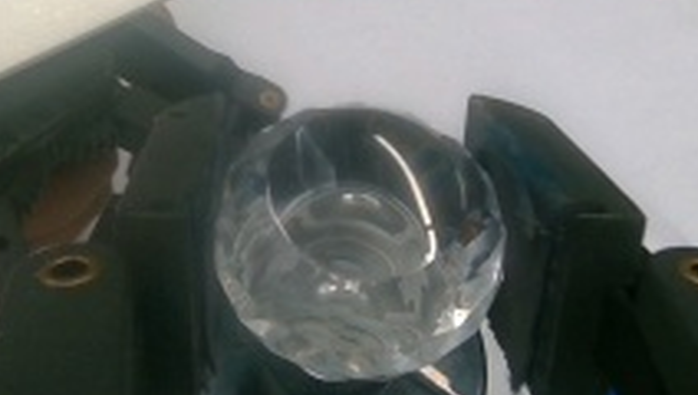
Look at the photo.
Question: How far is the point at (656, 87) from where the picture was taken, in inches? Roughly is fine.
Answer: 15 inches.

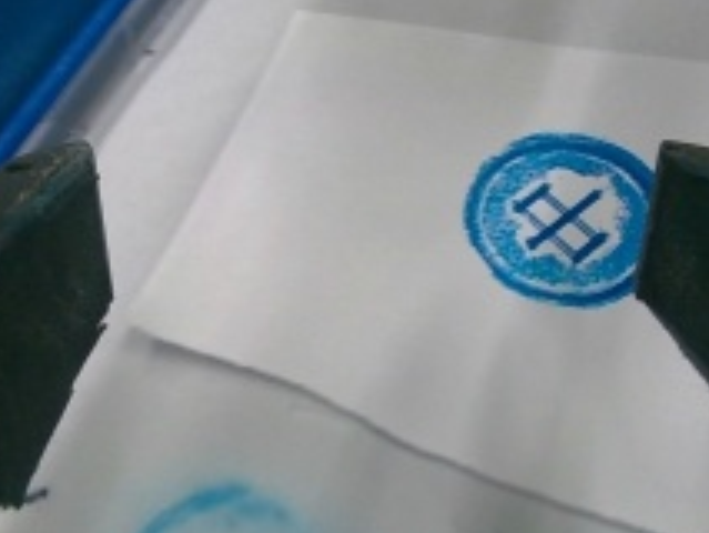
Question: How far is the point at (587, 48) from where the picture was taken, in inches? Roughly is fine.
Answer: 7 inches.

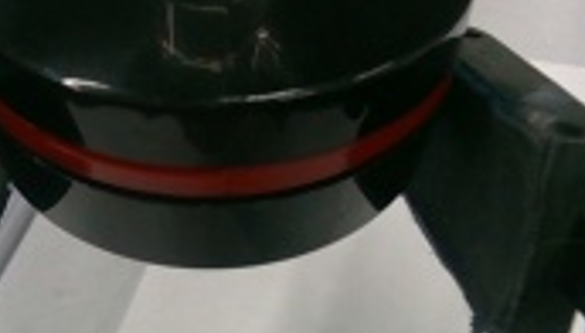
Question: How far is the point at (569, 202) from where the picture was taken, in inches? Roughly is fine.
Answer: 3 inches.

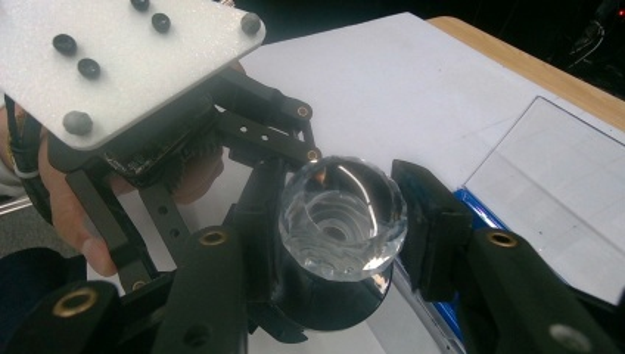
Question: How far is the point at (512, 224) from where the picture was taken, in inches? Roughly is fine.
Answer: 10 inches.

